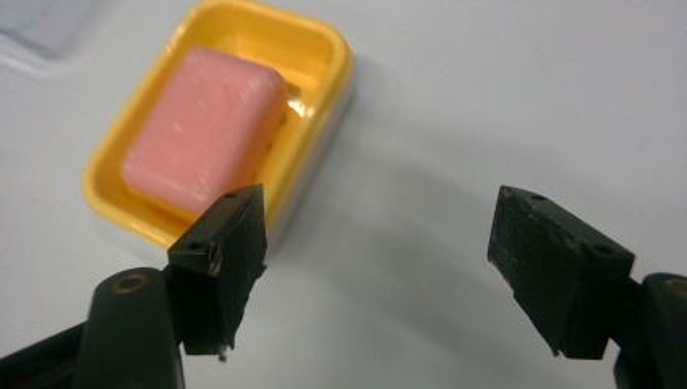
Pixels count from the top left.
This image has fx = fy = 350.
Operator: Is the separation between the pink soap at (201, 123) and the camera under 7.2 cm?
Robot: No
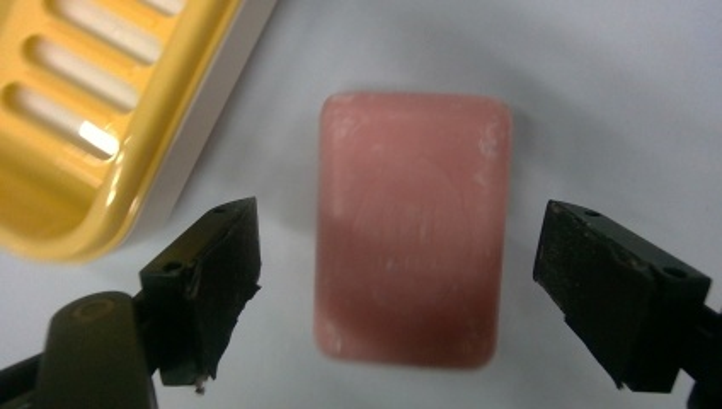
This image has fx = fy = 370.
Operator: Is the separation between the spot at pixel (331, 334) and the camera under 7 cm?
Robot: No
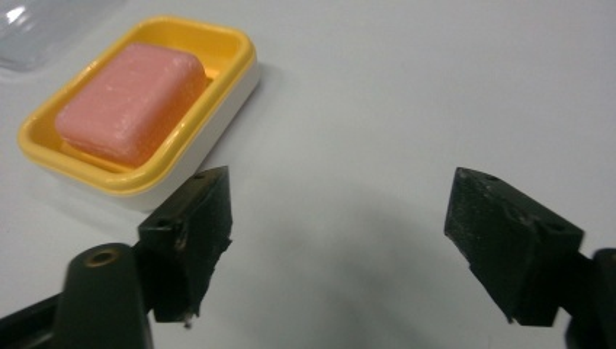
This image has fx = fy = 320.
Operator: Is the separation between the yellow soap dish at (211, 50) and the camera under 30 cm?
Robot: Yes
